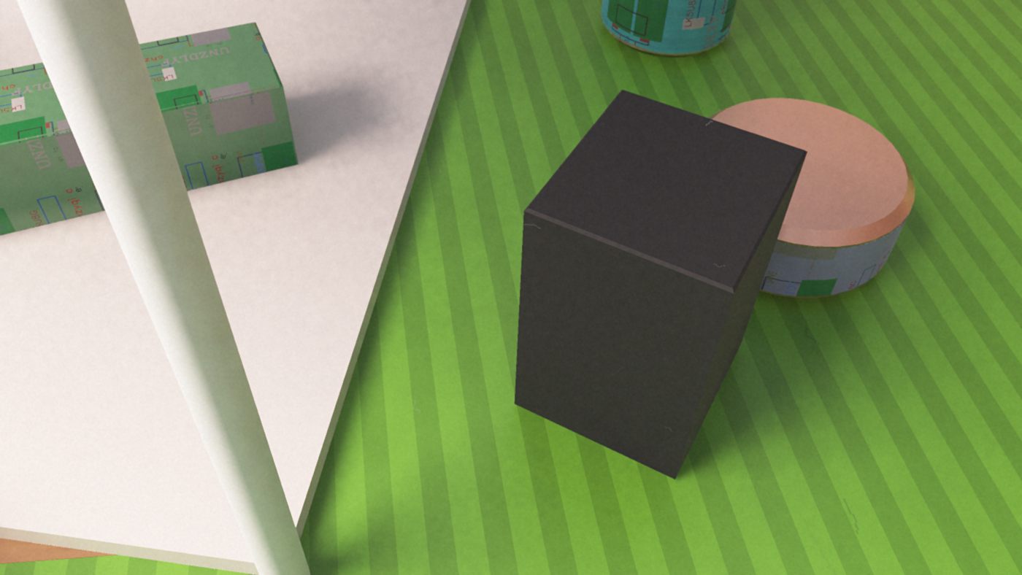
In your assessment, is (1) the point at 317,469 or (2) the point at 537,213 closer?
(2) the point at 537,213

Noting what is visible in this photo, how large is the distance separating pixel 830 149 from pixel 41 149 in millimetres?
289

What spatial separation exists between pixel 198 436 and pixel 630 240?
0.492 ft

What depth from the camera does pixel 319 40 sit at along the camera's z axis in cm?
42.9

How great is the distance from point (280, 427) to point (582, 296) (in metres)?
0.108

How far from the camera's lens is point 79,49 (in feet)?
0.393

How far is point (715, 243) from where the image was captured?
0.226m

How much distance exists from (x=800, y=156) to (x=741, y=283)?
0.166 feet

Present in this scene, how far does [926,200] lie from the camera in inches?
14.75

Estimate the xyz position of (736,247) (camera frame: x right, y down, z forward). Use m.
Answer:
(0.057, -0.010, 0.226)

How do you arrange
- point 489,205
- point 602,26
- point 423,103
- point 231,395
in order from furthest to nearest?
point 602,26 → point 423,103 → point 489,205 → point 231,395

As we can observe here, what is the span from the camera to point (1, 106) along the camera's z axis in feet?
1.064

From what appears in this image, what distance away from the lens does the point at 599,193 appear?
9.38 inches

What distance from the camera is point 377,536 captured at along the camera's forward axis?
26.6 centimetres

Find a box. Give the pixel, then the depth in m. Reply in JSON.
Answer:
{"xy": [646, 274], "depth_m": 0.227}

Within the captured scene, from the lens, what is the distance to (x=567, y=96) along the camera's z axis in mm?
417

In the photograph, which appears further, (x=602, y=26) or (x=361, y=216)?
(x=602, y=26)

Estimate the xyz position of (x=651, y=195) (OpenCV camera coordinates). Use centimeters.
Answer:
(3.8, -2.5, 23.8)
